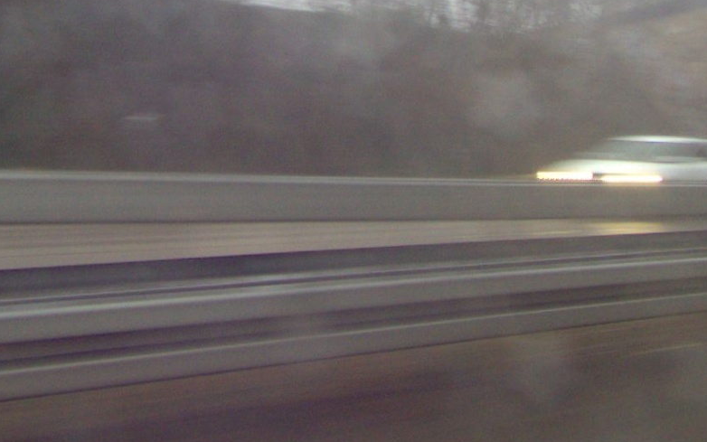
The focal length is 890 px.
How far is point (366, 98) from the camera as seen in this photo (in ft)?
94.3

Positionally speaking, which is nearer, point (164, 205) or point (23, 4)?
point (164, 205)

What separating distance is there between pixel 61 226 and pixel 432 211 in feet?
6.20

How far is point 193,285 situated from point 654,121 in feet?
117

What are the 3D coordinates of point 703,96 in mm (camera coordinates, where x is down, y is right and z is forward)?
(-4485, 12740, 34622)

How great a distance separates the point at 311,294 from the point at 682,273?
8.45 ft

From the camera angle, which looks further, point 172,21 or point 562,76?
point 562,76

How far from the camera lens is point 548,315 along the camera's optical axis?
4.78 meters

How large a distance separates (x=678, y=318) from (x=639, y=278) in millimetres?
1169

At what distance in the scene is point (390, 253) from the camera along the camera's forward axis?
4.88 m

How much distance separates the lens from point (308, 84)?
27.3 m

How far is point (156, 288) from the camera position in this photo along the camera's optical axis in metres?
3.80

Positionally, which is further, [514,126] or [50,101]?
[514,126]

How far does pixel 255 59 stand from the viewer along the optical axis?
23970 mm

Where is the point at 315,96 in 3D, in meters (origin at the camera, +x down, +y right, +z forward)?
(-3.79, -1.26, 28.13)

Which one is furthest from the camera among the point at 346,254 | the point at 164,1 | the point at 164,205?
the point at 164,1

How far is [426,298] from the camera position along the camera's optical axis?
430 cm

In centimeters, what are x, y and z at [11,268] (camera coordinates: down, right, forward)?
(21, -150, 376)

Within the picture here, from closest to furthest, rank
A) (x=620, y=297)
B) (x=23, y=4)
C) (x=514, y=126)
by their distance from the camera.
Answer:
1. (x=620, y=297)
2. (x=23, y=4)
3. (x=514, y=126)

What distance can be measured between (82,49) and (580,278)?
73.2ft

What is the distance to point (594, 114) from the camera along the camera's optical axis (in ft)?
111

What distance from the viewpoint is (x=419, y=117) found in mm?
28044

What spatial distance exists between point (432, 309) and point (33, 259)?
6.04 ft
